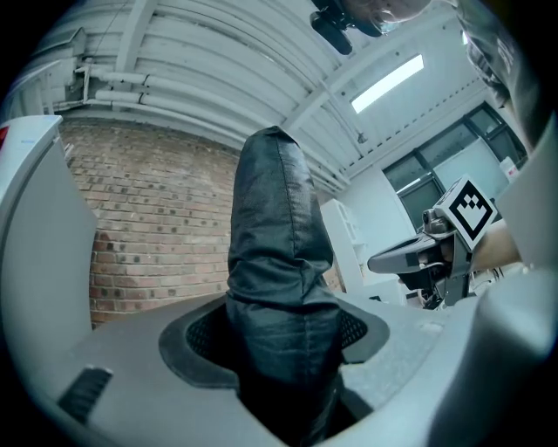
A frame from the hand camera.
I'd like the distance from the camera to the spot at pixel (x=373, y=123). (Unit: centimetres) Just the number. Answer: 172.1
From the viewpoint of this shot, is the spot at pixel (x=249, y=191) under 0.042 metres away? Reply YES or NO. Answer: NO
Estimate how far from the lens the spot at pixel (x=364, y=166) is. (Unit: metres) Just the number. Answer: 2.401
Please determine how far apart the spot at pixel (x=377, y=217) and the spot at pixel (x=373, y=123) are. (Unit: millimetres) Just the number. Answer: 1766
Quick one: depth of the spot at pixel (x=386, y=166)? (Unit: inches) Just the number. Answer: 91.9
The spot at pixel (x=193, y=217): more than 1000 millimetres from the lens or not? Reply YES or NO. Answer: NO
